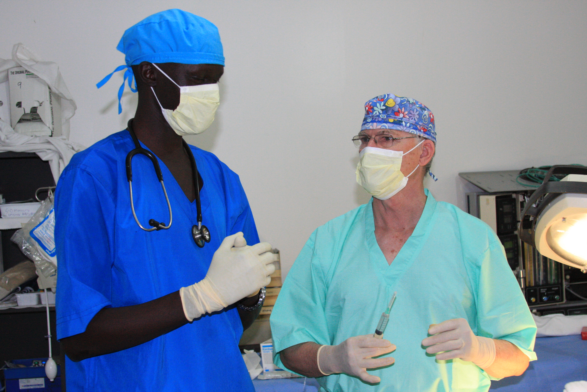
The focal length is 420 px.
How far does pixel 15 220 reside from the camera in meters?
2.12

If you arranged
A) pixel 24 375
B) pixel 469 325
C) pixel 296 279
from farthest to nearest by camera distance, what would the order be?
pixel 24 375
pixel 296 279
pixel 469 325

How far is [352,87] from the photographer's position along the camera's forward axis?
275 cm

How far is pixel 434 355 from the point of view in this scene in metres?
1.12

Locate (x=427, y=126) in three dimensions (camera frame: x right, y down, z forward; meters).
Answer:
(0.43, -0.22, 1.35)

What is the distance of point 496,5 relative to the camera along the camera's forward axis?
2.82m

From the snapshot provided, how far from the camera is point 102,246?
95 cm

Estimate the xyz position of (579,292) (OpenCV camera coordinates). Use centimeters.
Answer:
(174, 58, 255)

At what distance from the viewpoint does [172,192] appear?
1118 mm

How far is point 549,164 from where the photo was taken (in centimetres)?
290

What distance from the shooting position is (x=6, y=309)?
2.07 meters

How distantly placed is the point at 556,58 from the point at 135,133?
2954 mm

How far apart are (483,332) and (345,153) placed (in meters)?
1.75

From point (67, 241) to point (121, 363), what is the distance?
316 mm

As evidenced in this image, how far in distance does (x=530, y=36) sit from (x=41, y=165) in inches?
128

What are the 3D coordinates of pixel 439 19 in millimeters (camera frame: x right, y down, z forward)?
(967, -1167, 2789)

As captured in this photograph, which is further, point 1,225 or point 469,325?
point 1,225

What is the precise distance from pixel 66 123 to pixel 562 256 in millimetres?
2528

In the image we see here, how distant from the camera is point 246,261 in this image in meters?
1.04

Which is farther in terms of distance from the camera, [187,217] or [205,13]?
[205,13]

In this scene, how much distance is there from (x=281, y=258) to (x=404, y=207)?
1.47 m

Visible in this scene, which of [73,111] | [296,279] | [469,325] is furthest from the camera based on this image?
[73,111]
